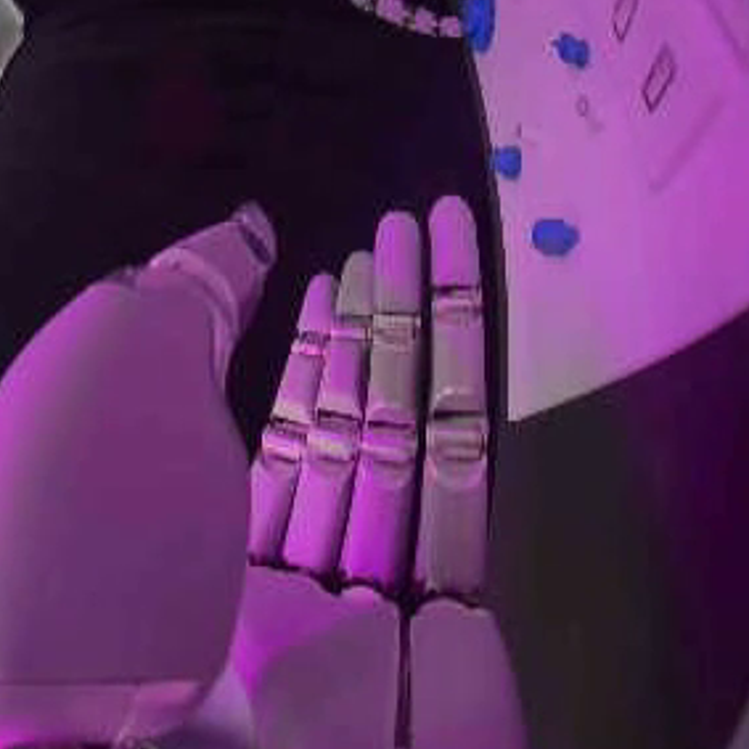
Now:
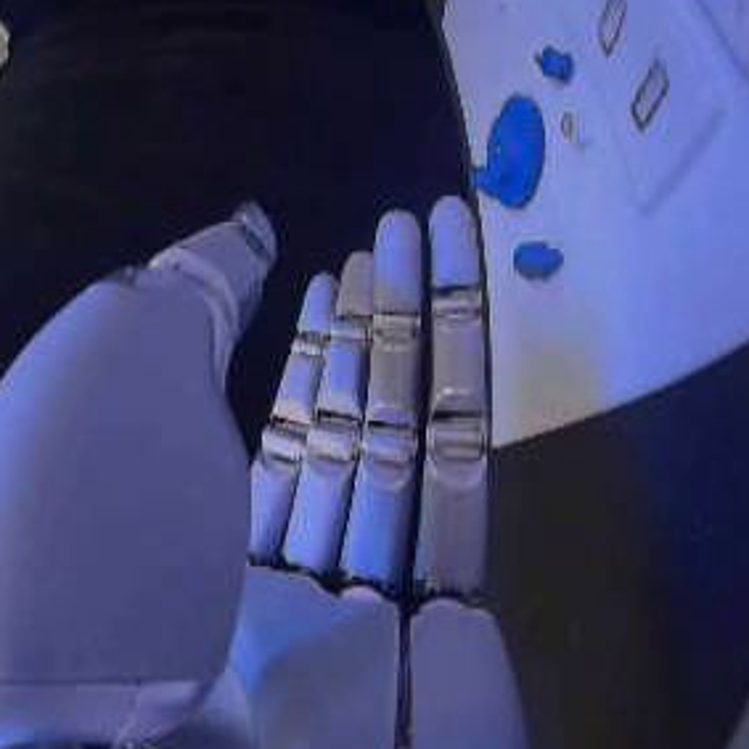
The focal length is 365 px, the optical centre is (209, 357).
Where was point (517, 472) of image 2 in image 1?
[528, 449]
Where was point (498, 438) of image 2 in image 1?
[516, 413]
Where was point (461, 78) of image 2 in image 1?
[480, 62]
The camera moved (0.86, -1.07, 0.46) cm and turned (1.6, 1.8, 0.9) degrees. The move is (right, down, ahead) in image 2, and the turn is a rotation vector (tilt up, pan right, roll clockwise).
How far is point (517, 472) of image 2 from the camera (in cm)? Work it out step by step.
In image 1: (528, 449)
Lens distortion: too large to triangulate
Depth by eye ≈ 16.7 cm
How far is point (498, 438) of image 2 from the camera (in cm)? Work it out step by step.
In image 1: (516, 413)
Lens distortion: too large to triangulate
Depth by eye ≈ 18.6 cm
